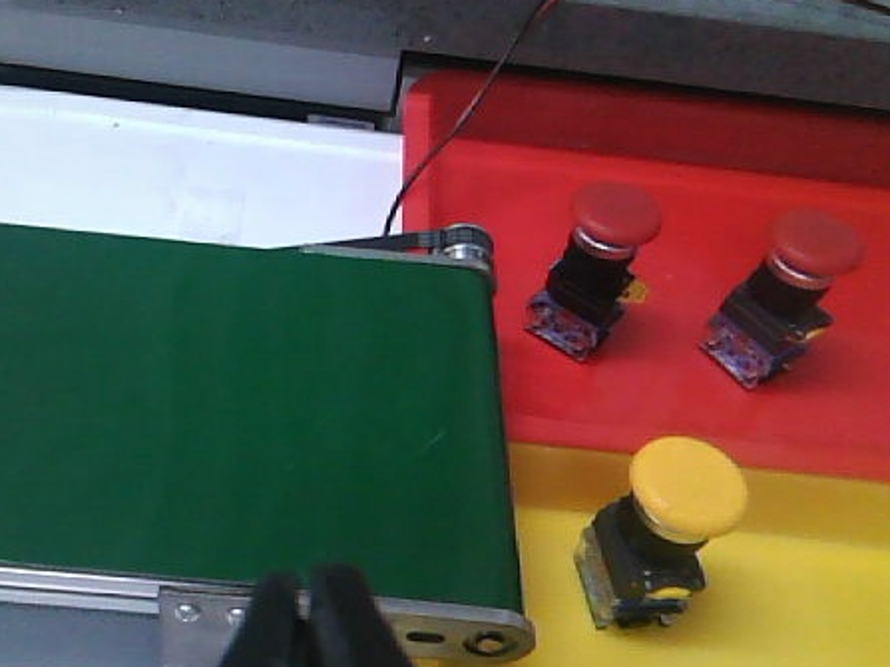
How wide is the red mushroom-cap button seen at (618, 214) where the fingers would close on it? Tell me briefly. About 3.6 cm.
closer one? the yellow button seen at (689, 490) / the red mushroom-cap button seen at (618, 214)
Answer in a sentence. The yellow button is in front.
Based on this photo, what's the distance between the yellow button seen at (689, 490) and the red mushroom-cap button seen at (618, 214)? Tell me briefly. Around 13.7 cm.
